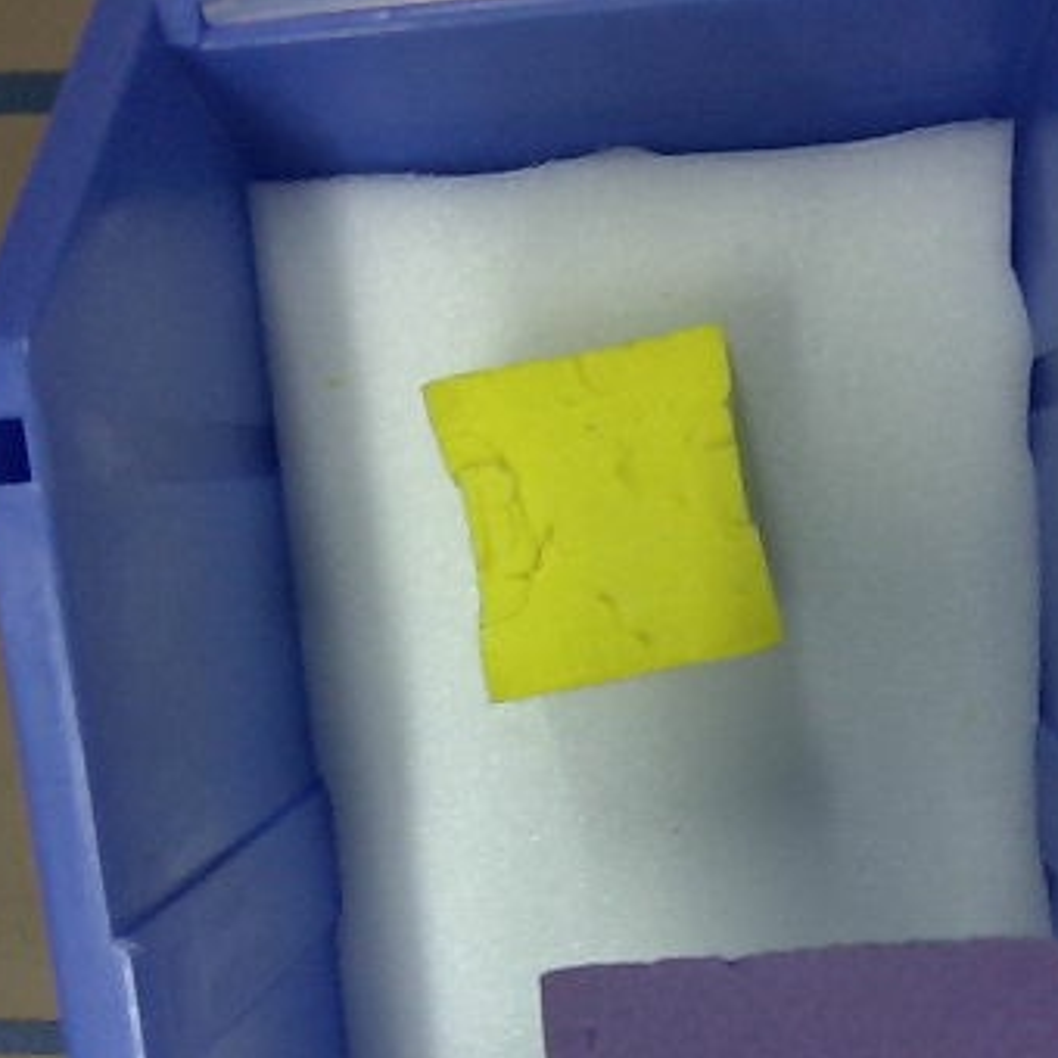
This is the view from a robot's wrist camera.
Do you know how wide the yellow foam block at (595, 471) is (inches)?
About 2.0 inches.
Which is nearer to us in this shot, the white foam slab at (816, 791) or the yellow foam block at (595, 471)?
The yellow foam block.
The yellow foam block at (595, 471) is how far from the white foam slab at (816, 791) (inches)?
About 4.2 inches.
